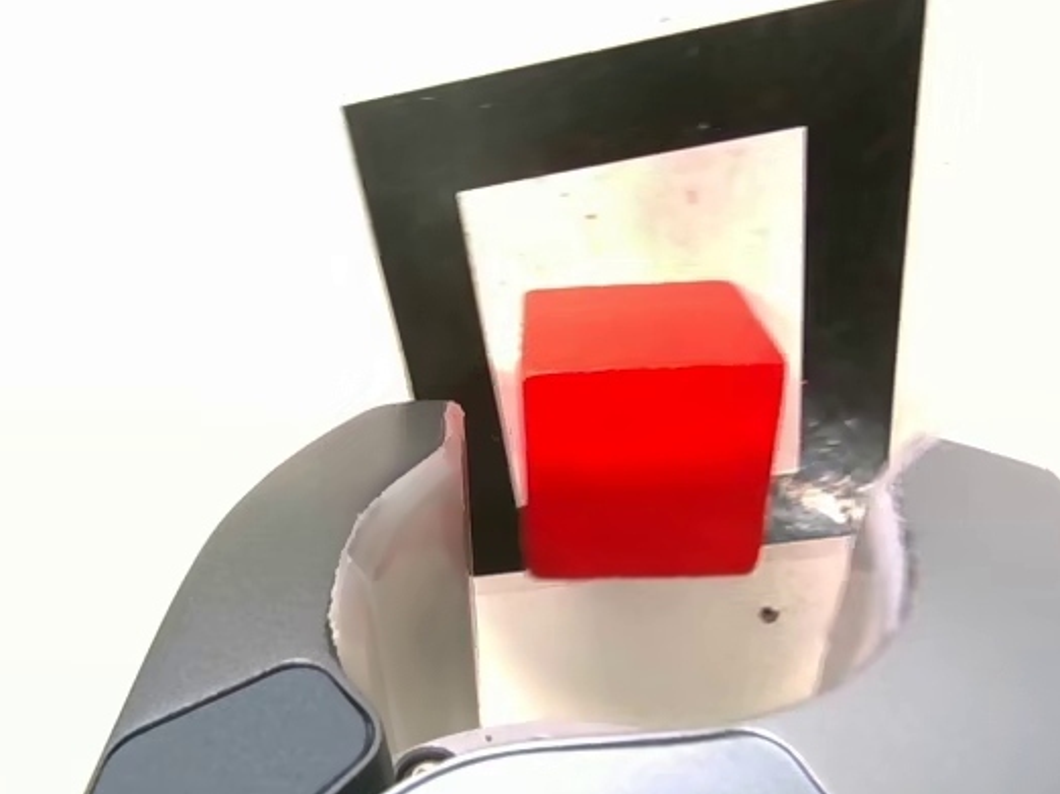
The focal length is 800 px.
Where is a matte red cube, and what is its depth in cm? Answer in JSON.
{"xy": [648, 382], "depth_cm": 12.0}
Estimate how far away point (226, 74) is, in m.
0.140
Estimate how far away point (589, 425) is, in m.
0.124
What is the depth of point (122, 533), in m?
0.195
